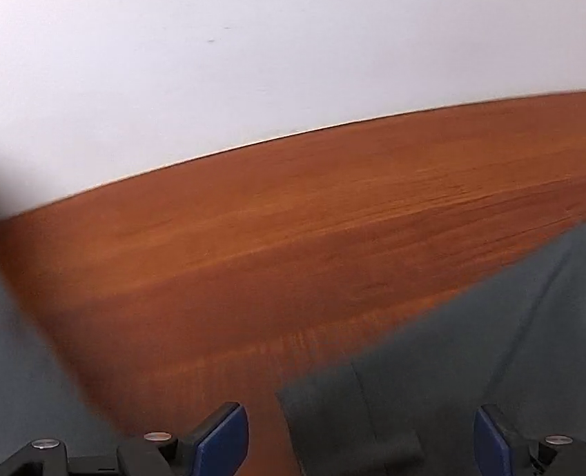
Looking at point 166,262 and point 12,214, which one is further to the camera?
point 12,214

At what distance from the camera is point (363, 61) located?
1.158 ft

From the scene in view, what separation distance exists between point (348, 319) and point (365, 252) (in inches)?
1.69

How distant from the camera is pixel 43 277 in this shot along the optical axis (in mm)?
282

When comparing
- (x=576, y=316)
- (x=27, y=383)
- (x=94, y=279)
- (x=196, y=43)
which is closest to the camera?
(x=27, y=383)

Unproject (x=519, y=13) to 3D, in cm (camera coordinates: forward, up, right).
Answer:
(34.6, 18.0, 16.8)

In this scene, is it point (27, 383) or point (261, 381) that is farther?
point (261, 381)

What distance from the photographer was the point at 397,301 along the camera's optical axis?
0.795 feet

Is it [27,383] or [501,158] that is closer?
[27,383]

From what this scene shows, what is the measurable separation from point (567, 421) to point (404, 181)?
0.176 metres

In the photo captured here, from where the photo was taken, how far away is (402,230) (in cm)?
27.6

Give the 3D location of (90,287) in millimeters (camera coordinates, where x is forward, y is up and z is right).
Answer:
(271, -25, -114)

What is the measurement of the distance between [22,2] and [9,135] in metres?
0.097

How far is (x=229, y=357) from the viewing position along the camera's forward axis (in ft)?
0.755

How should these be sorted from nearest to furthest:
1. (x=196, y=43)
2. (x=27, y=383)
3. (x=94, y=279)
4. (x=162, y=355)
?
(x=27, y=383), (x=162, y=355), (x=94, y=279), (x=196, y=43)

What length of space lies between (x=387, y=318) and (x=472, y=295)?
44mm

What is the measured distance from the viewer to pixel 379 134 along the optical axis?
342 mm

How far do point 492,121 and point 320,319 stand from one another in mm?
207

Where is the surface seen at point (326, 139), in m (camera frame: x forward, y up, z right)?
(0.344, 0.067, 0.022)

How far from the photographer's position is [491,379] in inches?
7.27

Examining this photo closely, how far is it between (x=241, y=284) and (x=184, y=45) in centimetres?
16.6

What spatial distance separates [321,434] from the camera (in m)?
0.179

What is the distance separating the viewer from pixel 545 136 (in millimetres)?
329
